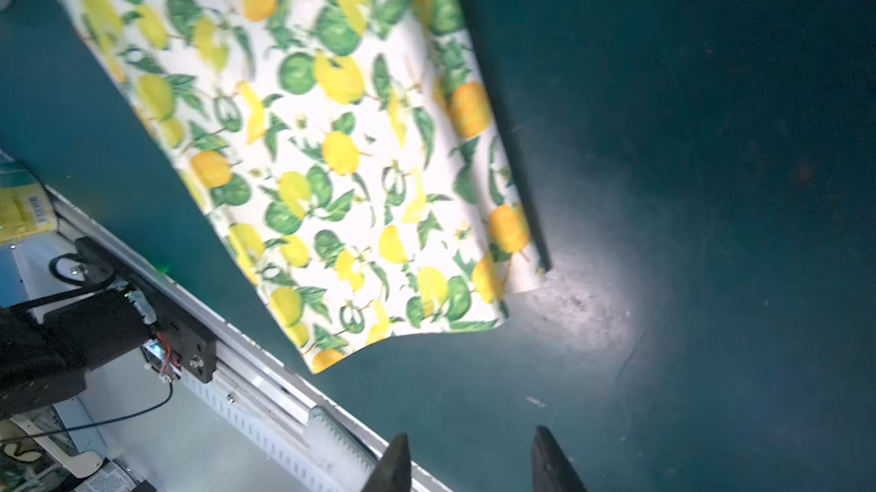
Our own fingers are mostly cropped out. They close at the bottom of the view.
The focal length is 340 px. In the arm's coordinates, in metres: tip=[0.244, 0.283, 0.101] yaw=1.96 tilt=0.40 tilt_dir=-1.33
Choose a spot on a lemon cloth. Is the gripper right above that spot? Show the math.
Lemon cloth: at (305, 93)
Spot straight below the gripper: (536, 296)
Gap right in the image ≈ -0.121 m
Gap up in the image ≈ 0.092 m
Image right, in the arm's axes = (cos(yaw), sin(yaw)) = (cos(1.96), sin(1.96)) = (-0.379, 0.925)
Image up, in the arm's axes = (-sin(yaw), cos(yaw)) = (-0.925, -0.379)
Move = gap right × image right + gap up × image up = -0.121 × (-0.379, 0.925) + 0.092 × (-0.925, -0.379) = (-0.039, -0.147) m
Target = tip + move = (0.244, 0.283) + (-0.039, -0.147) = (0.205, 0.136) m
Distance to move = √((-0.039)² + (-0.147)²) = 0.152 m
Lined up (within 0.02 m)? 0.152 ≥ 0.02, so no
